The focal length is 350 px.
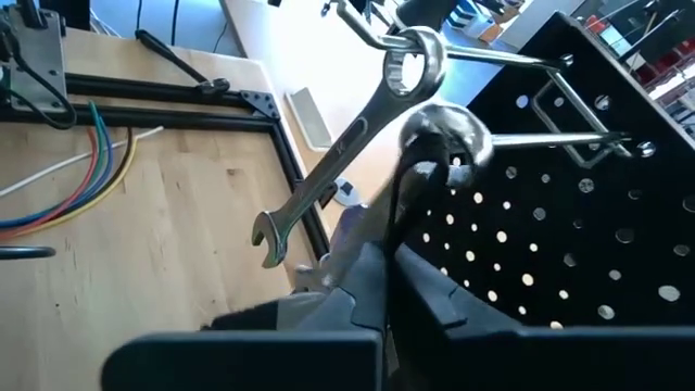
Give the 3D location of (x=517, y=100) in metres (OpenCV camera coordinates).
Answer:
(0.080, -0.047, 0.172)

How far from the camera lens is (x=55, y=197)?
393 millimetres

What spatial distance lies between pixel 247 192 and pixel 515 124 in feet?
1.424

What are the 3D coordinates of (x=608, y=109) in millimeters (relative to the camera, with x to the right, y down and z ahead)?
(104, -36, 143)

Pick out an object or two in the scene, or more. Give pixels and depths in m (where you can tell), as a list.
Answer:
- silver wrench (348, 141): 0.133 m
- metal hook (543, 138)

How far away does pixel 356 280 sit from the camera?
0.254 feet

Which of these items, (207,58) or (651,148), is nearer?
(651,148)

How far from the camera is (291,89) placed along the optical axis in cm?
85.4

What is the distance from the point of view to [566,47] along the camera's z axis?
150mm

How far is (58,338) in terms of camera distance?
1.090 feet

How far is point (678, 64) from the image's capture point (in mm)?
3083

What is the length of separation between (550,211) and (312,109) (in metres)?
0.715

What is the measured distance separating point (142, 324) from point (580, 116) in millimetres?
429

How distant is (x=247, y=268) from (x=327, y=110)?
1.711ft

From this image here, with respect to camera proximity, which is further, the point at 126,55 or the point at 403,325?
the point at 126,55

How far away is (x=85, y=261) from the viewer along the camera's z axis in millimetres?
378

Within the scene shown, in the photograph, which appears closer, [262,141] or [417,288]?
[417,288]

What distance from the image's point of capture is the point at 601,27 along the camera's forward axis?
2569 mm
